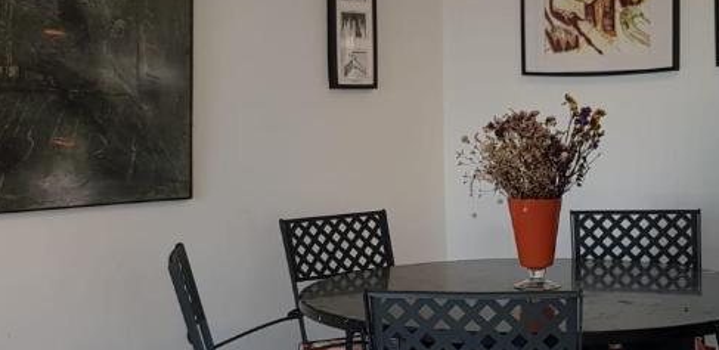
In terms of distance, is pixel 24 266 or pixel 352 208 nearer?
pixel 24 266

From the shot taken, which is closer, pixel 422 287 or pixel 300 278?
pixel 422 287

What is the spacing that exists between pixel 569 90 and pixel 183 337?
2066 millimetres

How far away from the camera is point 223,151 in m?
4.63

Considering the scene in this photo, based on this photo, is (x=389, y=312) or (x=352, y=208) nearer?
(x=389, y=312)

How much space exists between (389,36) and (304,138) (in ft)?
2.36

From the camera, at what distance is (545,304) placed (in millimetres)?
2657

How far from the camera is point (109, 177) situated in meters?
4.21

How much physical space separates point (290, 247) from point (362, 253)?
0.32 meters

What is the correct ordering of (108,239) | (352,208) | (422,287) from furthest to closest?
(352,208) > (108,239) > (422,287)

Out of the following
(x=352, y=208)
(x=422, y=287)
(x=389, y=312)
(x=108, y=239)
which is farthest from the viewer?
(x=352, y=208)

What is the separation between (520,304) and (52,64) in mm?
2110

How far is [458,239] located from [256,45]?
1.51 metres

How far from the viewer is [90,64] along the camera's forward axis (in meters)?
4.13

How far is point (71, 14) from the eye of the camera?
13.4 ft

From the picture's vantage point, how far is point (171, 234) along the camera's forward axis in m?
4.45

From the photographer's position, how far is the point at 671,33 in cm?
474

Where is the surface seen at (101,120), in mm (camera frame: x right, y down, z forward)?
(-940, -200, 4166)

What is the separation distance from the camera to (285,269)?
16.0 feet

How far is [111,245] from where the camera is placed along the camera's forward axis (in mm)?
4256

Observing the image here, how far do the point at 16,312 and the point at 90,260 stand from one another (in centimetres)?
33

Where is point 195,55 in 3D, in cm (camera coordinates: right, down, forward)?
(-65, -48, 451)

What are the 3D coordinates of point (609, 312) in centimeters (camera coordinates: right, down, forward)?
(68, 38, 301)
